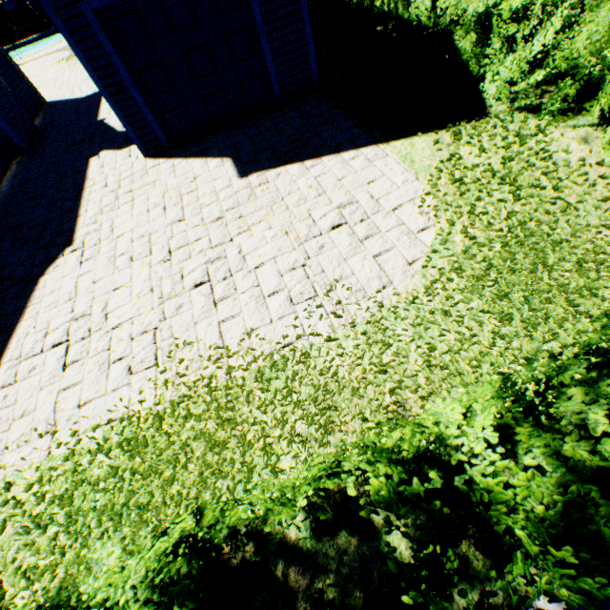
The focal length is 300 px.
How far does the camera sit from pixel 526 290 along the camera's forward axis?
3.73 m

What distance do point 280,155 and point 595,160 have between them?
18.5 ft

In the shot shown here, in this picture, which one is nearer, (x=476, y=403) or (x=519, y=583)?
(x=519, y=583)

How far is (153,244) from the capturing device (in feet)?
19.8

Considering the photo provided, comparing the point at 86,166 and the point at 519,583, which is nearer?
the point at 519,583

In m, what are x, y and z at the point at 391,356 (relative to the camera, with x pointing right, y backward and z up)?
(1.04, -3.69, -0.63)

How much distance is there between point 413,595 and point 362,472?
0.83 metres

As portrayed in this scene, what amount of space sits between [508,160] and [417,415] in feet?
15.3

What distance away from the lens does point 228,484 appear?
324 cm

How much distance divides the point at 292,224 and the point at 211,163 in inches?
137

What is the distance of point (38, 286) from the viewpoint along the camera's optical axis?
6.07 m

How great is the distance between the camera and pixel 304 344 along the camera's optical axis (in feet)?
13.2

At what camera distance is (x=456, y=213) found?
187 inches

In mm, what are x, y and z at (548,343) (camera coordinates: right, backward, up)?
(2696, -3377, -427)

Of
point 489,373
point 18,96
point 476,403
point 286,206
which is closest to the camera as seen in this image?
point 476,403

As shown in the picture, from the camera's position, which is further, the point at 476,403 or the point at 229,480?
the point at 229,480

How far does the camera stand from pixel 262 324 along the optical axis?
4.36 metres

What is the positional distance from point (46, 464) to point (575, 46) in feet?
30.3

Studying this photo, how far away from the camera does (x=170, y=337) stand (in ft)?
15.1

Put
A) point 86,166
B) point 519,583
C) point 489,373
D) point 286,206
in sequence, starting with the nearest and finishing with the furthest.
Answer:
point 519,583, point 489,373, point 286,206, point 86,166

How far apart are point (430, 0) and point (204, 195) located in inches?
255

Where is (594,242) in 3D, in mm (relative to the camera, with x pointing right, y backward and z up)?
(3718, -3920, 802)

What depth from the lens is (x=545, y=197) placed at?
15.0ft
